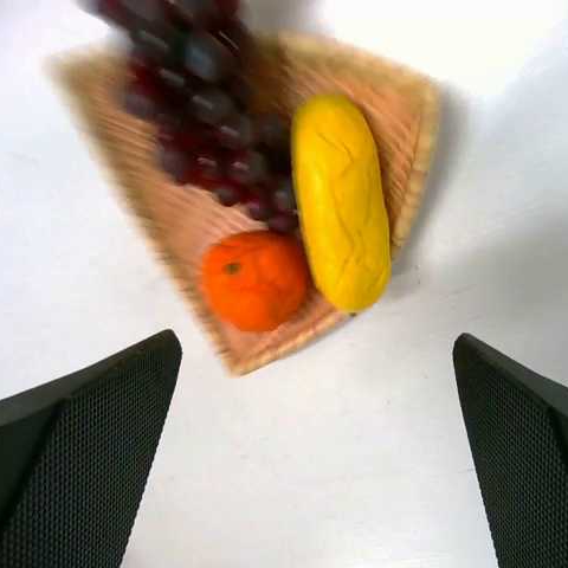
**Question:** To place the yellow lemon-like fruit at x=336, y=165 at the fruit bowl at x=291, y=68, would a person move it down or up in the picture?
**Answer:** Up

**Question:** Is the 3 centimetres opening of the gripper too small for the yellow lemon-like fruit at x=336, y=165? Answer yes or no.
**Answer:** Yes

